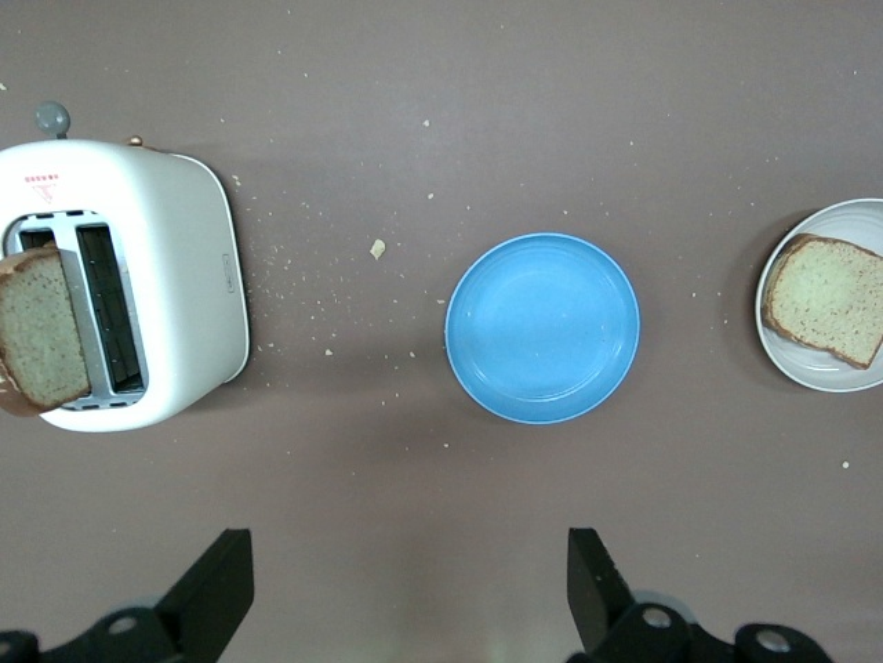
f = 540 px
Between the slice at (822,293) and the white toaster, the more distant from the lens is the slice.
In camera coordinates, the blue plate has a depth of 0.56 metres.
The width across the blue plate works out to 0.20 metres.
